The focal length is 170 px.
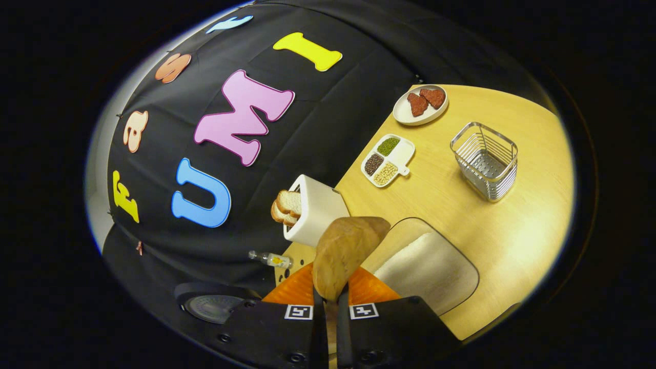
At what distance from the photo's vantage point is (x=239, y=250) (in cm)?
67.8

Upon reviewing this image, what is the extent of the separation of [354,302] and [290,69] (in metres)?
0.74

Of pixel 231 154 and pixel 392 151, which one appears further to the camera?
pixel 231 154

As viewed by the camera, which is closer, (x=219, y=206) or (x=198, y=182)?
(x=198, y=182)

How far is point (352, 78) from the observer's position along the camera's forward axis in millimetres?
543

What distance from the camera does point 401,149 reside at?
407 mm

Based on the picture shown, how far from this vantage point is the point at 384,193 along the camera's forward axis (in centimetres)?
40.8

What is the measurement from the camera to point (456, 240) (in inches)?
7.91

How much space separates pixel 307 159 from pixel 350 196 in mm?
247

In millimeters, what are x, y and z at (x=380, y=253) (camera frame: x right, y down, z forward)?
(111, 159, 319)

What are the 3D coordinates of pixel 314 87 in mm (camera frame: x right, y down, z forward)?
(-53, -444, 529)

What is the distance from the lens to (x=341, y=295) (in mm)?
81

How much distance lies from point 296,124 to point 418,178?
1.552 ft

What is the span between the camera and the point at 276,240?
29.64 inches

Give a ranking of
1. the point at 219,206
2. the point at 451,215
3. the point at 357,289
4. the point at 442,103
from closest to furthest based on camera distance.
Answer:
1. the point at 357,289
2. the point at 451,215
3. the point at 442,103
4. the point at 219,206

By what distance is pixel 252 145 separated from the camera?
0.56 meters

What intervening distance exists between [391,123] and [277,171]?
47.4 cm

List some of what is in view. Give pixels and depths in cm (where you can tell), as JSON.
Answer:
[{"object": "wire chopstick holder", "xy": [484, 161]}, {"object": "small bottle", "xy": [272, 260], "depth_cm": 56.1}]
